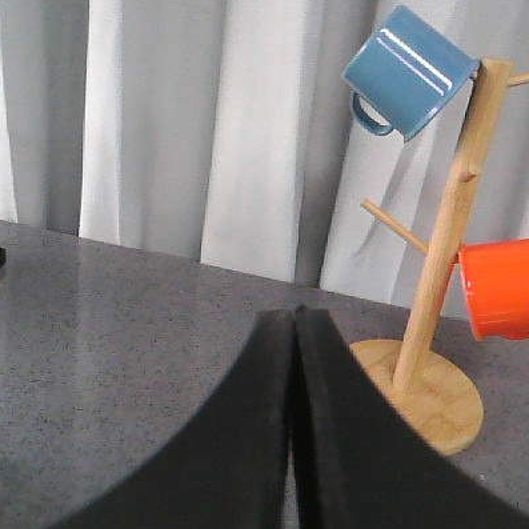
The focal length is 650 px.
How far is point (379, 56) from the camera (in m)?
0.43
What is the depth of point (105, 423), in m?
0.48
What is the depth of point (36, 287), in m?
0.62
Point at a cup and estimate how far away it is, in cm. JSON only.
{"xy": [516, 295], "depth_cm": 47.1}
